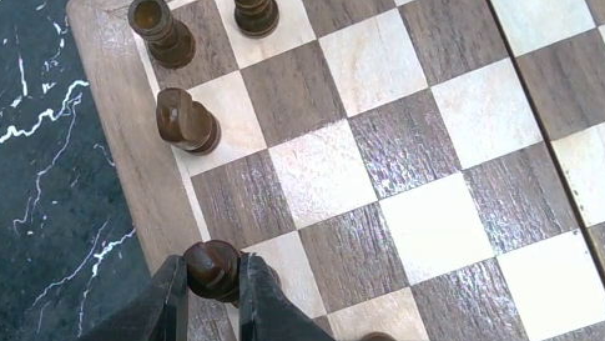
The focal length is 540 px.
<question>Check whether the end effector's approach axis comes within 1.7 cm of the dark pawn seen at x=255, y=1. True or false?</question>
<answer>false</answer>
<question>What's the forward offset of the board seen at x=485, y=172 from the fingertips along the tool axis, in cm? Round it. Just the number.</question>
<answer>4</answer>
<question>Would the gripper still be short of the dark pawn seen at x=255, y=1 after advancing 5 cm in the direction it points? True or false?</question>
<answer>true</answer>
